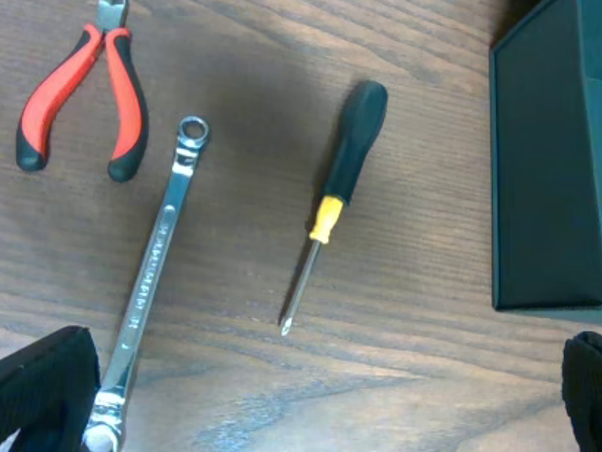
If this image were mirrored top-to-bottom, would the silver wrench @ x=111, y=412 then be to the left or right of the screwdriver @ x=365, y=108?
Left
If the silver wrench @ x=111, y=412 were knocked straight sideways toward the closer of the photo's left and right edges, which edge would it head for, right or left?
Left
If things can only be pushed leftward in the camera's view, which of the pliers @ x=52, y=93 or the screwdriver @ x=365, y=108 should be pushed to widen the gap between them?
The pliers
